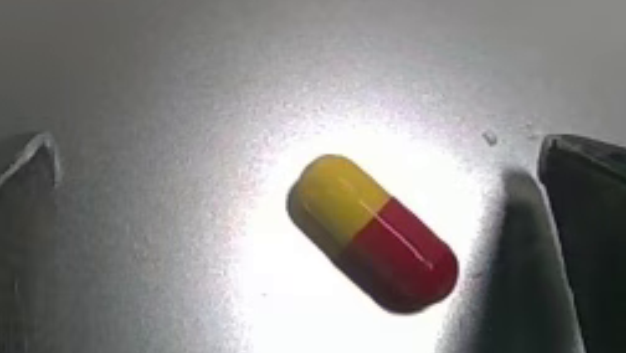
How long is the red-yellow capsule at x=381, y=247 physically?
~0.7 inches.
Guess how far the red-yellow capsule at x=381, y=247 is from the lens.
~3.9 inches.
